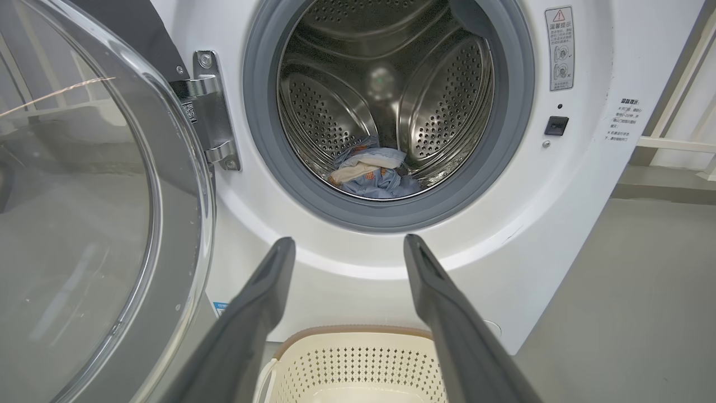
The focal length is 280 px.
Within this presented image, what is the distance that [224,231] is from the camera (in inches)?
15.13

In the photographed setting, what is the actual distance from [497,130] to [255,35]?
0.279 m

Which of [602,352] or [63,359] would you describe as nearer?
[63,359]

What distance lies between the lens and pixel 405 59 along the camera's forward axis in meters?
0.568

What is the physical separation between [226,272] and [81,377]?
241mm

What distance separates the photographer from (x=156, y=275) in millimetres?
239

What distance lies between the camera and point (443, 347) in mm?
67

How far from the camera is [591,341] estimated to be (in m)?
0.532

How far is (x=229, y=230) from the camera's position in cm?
38.3

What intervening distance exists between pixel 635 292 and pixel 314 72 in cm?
92.8

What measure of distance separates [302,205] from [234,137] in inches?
4.79

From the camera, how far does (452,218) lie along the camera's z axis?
37.4 centimetres

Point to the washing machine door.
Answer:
(100,224)

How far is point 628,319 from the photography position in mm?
571

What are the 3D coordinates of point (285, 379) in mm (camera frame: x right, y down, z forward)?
(-104, 273, 404)

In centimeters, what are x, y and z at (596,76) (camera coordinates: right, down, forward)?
(24.3, -12.1, 26.2)

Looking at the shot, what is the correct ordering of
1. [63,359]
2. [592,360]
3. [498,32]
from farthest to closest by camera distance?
[592,360]
[498,32]
[63,359]

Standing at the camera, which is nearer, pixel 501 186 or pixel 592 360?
pixel 501 186

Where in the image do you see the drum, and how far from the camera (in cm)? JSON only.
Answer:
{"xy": [391, 73], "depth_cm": 59.7}
